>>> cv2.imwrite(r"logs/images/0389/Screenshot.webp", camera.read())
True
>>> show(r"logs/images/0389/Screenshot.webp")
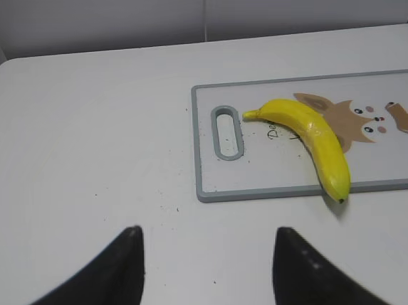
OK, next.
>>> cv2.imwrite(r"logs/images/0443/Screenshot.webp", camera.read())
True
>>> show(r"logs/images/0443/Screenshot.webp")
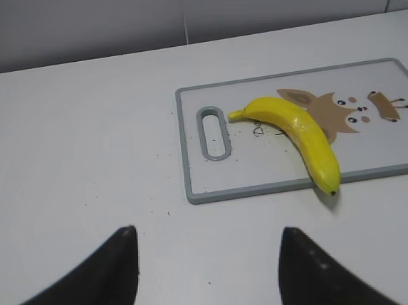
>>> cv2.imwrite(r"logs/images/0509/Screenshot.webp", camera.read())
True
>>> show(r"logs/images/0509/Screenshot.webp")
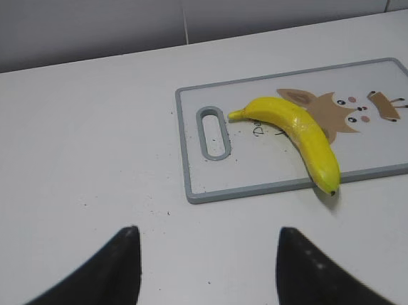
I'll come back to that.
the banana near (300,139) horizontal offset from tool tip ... 119 mm right
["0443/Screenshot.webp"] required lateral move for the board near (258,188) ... Right
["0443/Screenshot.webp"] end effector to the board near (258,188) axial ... 283 mm
